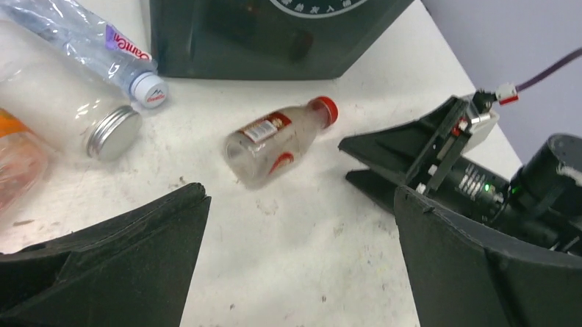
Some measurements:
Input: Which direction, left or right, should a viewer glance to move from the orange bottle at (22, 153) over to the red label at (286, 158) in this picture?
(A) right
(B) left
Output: A
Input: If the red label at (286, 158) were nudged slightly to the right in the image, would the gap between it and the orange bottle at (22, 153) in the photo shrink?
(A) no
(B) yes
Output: A
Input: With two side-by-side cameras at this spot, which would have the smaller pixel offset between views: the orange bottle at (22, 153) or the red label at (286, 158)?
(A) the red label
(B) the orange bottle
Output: A
